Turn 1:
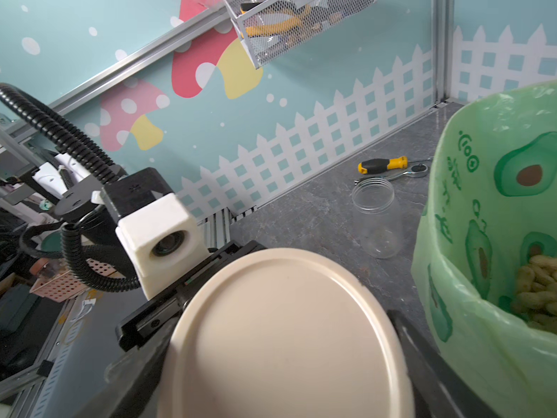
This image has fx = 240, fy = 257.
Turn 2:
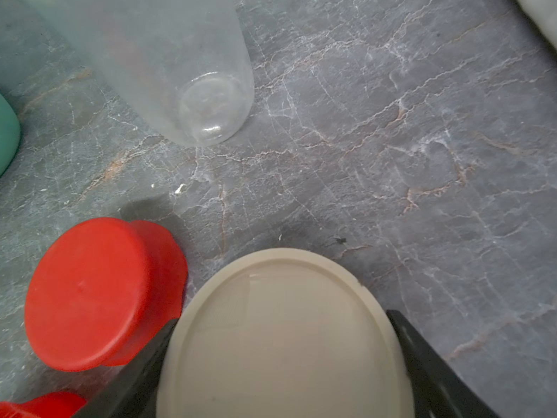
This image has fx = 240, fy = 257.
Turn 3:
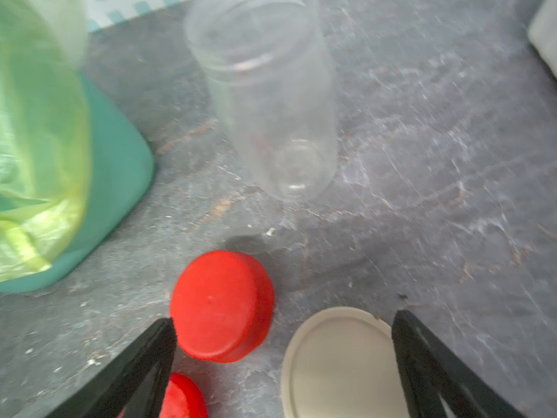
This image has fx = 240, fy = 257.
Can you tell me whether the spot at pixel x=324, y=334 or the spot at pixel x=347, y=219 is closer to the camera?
The spot at pixel x=324, y=334
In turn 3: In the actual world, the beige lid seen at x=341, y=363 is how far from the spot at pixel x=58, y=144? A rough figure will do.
Approx. 0.22 m
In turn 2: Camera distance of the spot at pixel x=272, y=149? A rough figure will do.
Approx. 0.15 m
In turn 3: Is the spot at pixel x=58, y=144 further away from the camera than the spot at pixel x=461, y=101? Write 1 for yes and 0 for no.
0
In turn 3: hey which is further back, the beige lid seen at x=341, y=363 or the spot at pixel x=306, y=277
The spot at pixel x=306, y=277
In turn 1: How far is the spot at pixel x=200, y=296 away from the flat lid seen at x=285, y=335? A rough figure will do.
Approx. 0.03 m
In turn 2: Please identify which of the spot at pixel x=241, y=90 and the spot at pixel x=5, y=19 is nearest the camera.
The spot at pixel x=241, y=90
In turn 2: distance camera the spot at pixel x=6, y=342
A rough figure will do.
Approx. 0.14 m
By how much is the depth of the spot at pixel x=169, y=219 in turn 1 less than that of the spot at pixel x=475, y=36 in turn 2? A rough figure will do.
0.03 m
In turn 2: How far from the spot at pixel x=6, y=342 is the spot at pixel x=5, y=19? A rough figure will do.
Approx. 0.30 m
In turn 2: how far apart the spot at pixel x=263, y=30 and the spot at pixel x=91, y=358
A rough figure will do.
Approx. 0.22 m
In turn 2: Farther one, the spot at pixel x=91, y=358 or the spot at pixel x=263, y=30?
The spot at pixel x=263, y=30
